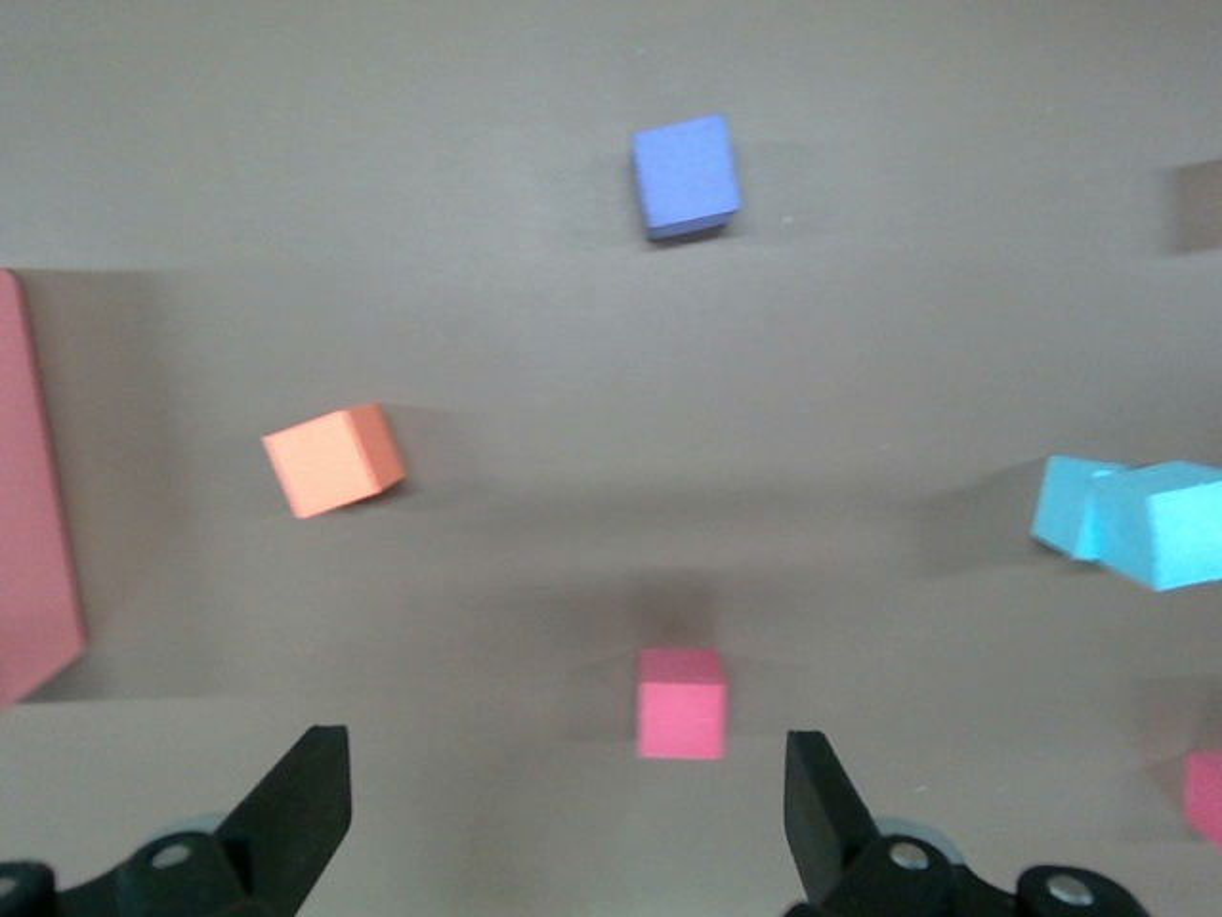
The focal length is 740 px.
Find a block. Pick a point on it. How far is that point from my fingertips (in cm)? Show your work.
Where the fingertips would meet: pixel (570, 746), depth: about 16.4 cm
Block: pixel (684, 161), depth: about 45.4 cm
Ahead = object depth - fingertip depth = 45.4 - 16.4 = 29.0 cm
Right of the fingertips: about 5.2 cm
Down from the fingertips: about -25.0 cm
Distance = sqrt(ahead^2 + right^2 + down^2) = sqrt(29.0^2 + 5.2^2 + (-25.0)^2) = 38.6 cm
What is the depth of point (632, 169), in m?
0.513
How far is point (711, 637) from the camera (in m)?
0.578
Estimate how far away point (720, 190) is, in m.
0.455
